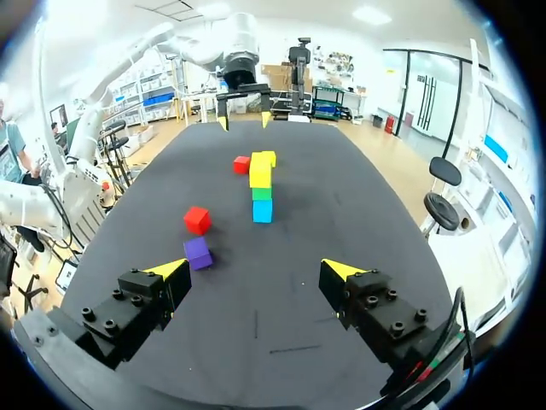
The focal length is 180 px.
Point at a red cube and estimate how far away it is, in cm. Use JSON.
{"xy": [198, 217], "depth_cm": 26.1}
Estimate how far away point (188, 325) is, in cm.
16.2
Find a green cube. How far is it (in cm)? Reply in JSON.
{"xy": [260, 194], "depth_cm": 27.9}
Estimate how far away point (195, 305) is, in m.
0.184
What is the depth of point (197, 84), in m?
3.264
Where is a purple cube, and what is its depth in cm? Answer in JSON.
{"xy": [196, 248], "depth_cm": 21.7}
